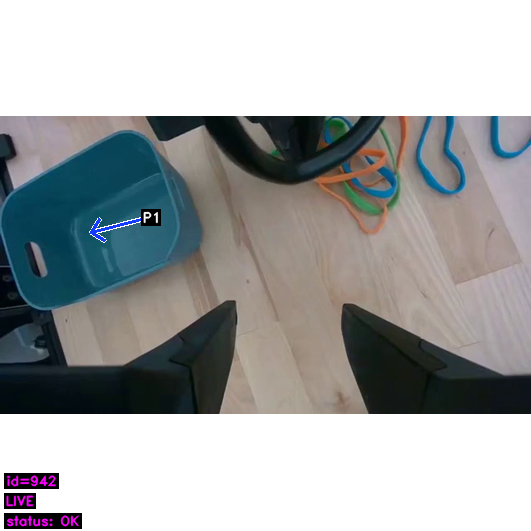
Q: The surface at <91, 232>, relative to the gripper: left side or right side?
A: left
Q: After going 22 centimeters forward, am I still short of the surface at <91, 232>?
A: no
